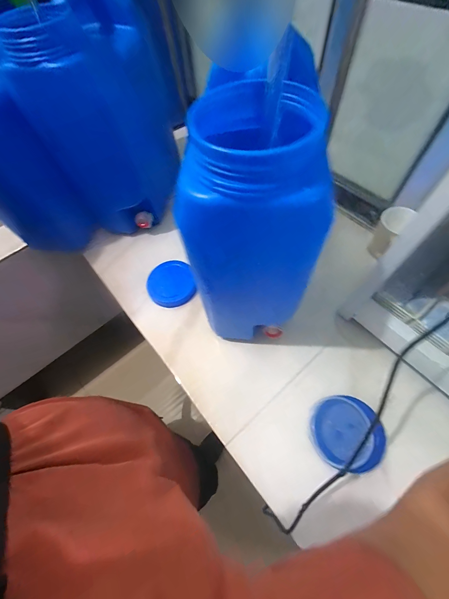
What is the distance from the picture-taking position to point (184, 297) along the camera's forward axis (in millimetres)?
580

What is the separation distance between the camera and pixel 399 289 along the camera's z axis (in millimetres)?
467

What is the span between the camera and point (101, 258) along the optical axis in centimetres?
67.7

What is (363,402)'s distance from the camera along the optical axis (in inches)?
17.53

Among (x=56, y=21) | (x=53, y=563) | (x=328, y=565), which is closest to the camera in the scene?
(x=53, y=563)

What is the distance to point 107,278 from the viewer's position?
2.076ft

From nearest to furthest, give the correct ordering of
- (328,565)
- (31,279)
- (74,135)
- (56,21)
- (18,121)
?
(328,565), (56,21), (18,121), (74,135), (31,279)

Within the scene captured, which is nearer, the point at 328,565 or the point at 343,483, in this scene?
the point at 328,565

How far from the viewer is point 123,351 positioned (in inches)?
55.99

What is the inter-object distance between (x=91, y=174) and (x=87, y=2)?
0.344 m

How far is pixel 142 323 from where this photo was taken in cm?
58.9

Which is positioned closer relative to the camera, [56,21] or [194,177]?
[194,177]

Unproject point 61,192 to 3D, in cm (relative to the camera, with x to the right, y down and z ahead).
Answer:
(-46.6, -30.7, 72.3)

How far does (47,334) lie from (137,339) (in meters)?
0.519

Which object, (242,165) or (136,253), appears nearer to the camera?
(242,165)

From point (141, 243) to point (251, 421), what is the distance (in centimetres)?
51.7

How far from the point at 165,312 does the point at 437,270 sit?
1.845 feet

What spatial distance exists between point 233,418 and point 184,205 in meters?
0.393

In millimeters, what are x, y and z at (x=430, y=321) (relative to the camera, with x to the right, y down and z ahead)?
(369, 39, 453)

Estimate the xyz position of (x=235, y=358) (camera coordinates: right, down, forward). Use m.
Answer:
(0.024, 0.125, 0.534)

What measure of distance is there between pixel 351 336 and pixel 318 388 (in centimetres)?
13.7

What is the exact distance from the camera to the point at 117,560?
0.635 ft

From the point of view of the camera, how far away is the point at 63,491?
0.237m
